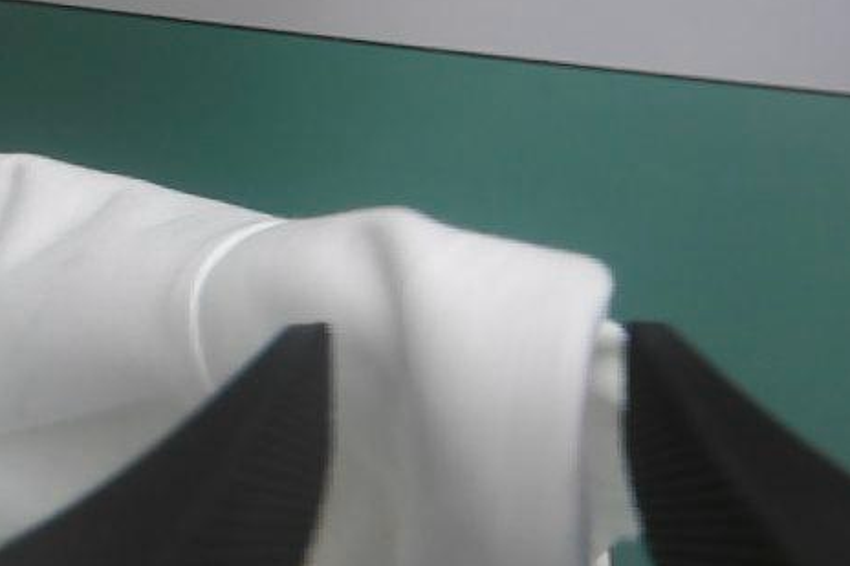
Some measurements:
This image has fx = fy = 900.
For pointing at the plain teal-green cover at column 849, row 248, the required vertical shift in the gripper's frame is down.
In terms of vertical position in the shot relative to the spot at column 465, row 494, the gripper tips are further up.
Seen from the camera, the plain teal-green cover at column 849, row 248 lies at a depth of 30.8 cm.
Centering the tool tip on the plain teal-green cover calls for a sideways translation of 12.9 cm right.
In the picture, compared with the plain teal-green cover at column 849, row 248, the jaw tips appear lower.
